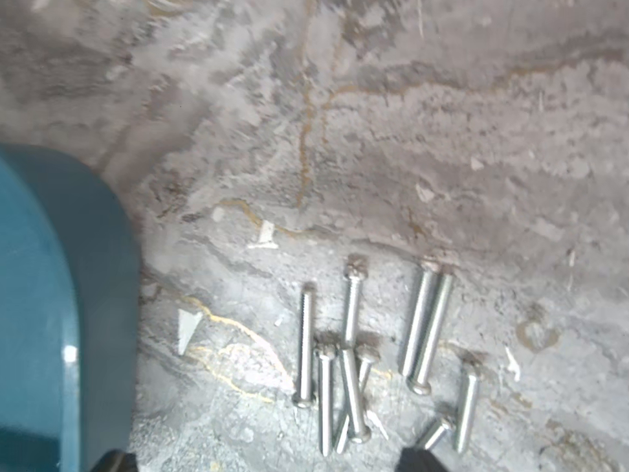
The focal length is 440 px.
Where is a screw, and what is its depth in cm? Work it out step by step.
Location: (419, 382)
Edges: (416, 393), (443, 273)
Span in the image = sqrt((443 - 416)**2 + (393 - 273)**2) = 123 px
Actual span ~ 4.3 cm
Depth = focal length * actual span / span in the image = 440 * 4.3 / 123 = 15.4 cm
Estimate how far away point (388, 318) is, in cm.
16.6
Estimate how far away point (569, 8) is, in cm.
14.1
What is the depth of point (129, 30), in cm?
16.2
